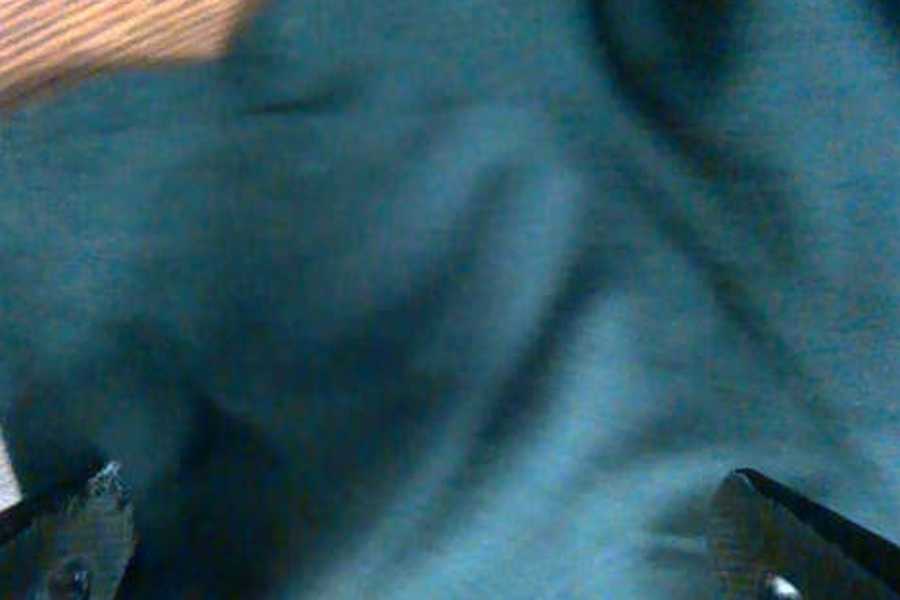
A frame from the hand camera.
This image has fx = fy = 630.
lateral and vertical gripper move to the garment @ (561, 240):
right 1.1 inches, up 1.0 inches
